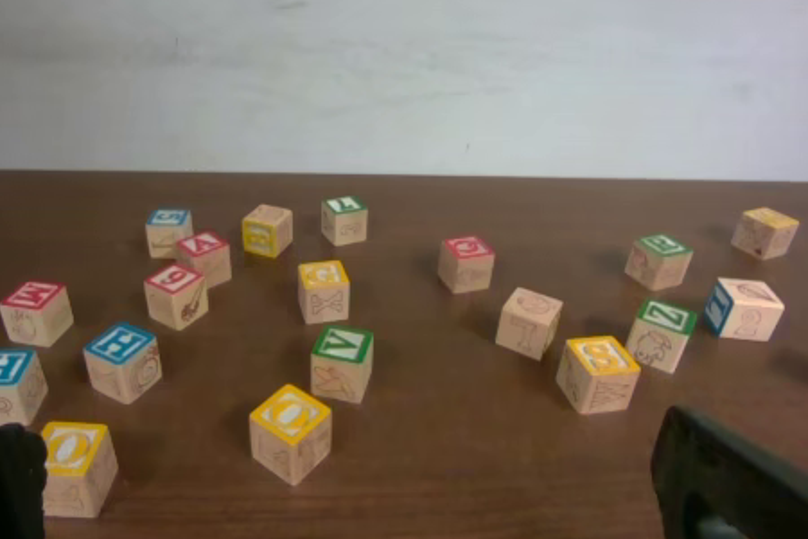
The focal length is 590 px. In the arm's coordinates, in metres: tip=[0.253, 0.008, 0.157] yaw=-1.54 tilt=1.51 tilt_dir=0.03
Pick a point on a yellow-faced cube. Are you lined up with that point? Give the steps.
Yellow-faced cube: pixel (81, 464)
Spot straight below the gripper: below the picture
Offset right in the picture ≈ -0.110 m
Offset up in the picture ≈ 0.113 m
Picture right, in the arm's axes = (cos(yaw), sin(yaw)) = (cos(-1.54), sin(-1.54)) = (0.031, -1.000)
Picture up, in the arm's axes = (-sin(yaw), cos(yaw)) = (1.000, 0.031)
Move = offset right × picture right + offset up × picture up = -0.110 × (0.031, -1.000) + 0.113 × (1.000, 0.031) = (0.110, 0.114) m
Target = tip + move = (0.253, 0.008) + (0.110, 0.114) = (0.363, 0.122) m
Distance to move = √(0.110² + 0.114²) = 0.158 m
Lined up (within 0.02 m)? 0.158 ≥ 0.02, so no
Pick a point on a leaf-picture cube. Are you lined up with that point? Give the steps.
Leaf-picture cube: pixel (121, 354)
Spot straight below the gripper: below the picture
Offset right in the picture ≈ -0.117 m
Offset up in the picture ≈ 0.193 m
Picture right, in the arm's axes = (cos(yaw), sin(yaw)) = (cos(-1.54), sin(-1.54)) = (0.031, -1.000)
Picture up, in the arm's axes = (-sin(yaw), cos(yaw)) = (1.000, 0.031)
Move = offset right × picture right + offset up × picture up = -0.117 × (0.031, -1.000) + 0.193 × (1.000, 0.031) = (0.189, 0.123) m
Target = tip + move = (0.253, 0.008) + (0.189, 0.123) = (0.442, 0.131) m
Distance to move = √(0.189² + 0.123²) = 0.225 m
Lined up (within 0.02 m)? 0.225 ≥ 0.02, so no
